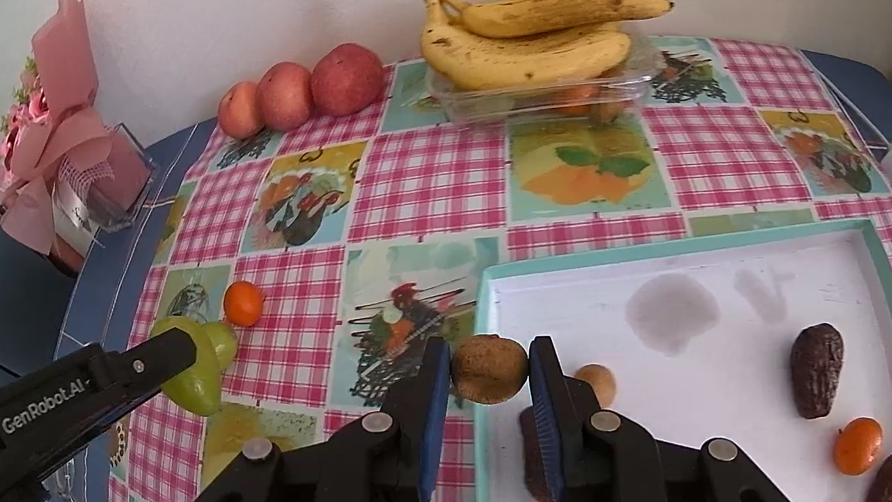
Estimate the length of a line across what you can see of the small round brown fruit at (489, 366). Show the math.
Real span ≈ 2.2 cm
Endpoints: (489, 334), (489, 404)
Span in pixels = 404 − 334 = 70 px
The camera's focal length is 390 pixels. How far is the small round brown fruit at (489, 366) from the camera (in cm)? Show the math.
Depth = focal length × real span ÷ span in pixels = 390 × 2.2 ÷ 70 = 12.3 cm
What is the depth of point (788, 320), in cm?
19.2
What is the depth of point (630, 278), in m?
0.229
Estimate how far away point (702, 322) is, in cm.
20.6
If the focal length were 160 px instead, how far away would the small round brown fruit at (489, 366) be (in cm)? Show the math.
Depth = focal length × real span ÷ span in pixels = 160 × 2.2 ÷ 70 = 5.0 cm
